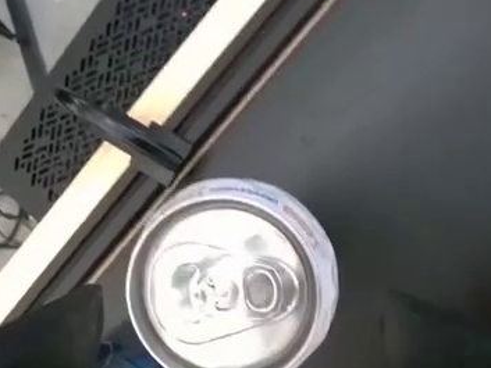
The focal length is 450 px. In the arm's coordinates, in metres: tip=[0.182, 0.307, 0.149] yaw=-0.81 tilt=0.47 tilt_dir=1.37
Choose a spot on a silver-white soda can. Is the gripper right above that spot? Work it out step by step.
Silver-white soda can: pixel (232, 288)
Spot straight below the gripper: (253, 303)
Error right in the picture ≈ -0.005 m
Error up in the picture ≈ 0.005 m
Picture right, in the arm's axes = (cos(yaw), sin(yaw)) = (cos(-0.81), sin(-0.81)) = (0.689, -0.724)
Picture up, in the arm's axes = (-sin(yaw), cos(yaw)) = (0.724, 0.689)
Move = error right × picture right + error up × picture up = -0.005 × (0.689, -0.724) + 0.005 × (0.724, 0.689) = (0.000, 0.007) m
Goal = tip + move = (0.182, 0.307) + (0.000, 0.007) = (0.182, 0.314) m
Distance to move = √(0.000² + 0.007²) = 0.007 m
Lined up (within 0.02 m)? 0.007 < 0.02, so yes
